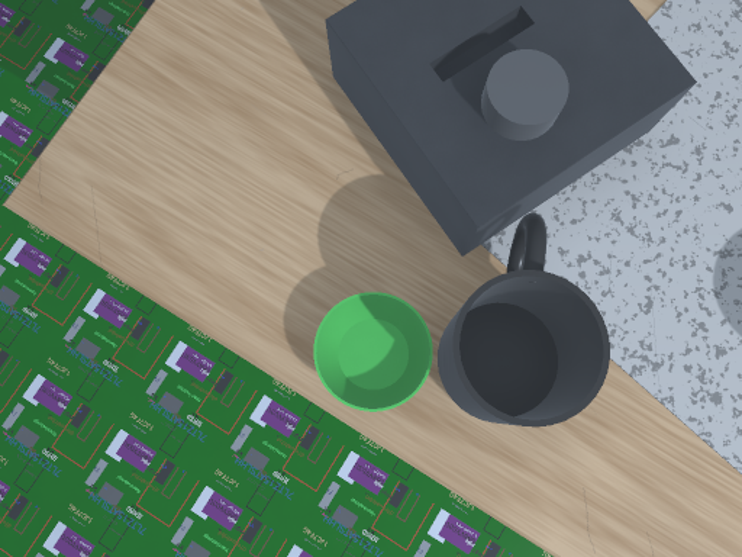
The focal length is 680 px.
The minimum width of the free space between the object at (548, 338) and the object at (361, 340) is 0.4 cm.
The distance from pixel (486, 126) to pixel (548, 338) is 12.3 cm.
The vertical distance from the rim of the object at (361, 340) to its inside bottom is 2.1 cm.
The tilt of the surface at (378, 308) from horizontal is 62 degrees.
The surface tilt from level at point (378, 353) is 0 degrees.
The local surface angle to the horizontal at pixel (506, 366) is 0 degrees.
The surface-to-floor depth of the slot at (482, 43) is 1.3 cm.
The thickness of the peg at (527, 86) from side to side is 3.9 cm.
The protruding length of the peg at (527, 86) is 1.9 cm.
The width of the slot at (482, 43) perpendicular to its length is 1.2 cm.
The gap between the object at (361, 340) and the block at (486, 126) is 4.4 cm.
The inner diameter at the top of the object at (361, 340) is 6.0 cm.
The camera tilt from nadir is 11 degrees.
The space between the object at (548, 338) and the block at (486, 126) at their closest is 0.6 cm.
